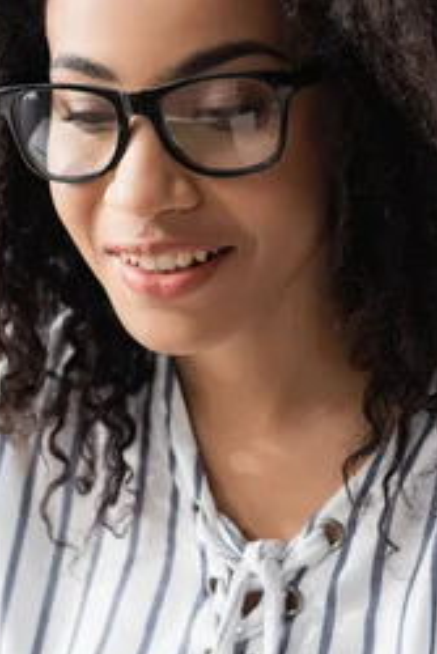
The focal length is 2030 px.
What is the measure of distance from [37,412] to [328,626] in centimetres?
28

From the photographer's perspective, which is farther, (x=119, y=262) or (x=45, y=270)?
(x=45, y=270)

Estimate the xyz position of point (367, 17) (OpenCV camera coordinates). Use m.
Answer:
(0.09, -0.18, 1.17)

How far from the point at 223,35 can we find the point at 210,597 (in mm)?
357

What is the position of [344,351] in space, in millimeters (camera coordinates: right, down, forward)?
(80, 16, 1299)

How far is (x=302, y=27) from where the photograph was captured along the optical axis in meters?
1.19

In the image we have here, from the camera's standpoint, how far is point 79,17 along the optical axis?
1189 mm

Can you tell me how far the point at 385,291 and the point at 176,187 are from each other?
17 centimetres

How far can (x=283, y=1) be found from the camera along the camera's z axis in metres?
1.18

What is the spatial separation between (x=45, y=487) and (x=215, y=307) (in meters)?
0.25

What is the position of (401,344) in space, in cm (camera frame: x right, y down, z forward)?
(11, 1, 126)

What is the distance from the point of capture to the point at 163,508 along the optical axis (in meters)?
1.34

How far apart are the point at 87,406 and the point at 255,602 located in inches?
7.9

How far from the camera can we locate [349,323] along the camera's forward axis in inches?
50.3

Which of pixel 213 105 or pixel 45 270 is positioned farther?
pixel 45 270

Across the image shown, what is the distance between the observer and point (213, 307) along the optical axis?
3.89ft

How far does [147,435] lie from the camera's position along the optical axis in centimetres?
138

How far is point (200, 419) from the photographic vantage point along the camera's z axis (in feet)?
4.46

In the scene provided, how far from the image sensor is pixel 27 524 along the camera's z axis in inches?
54.0
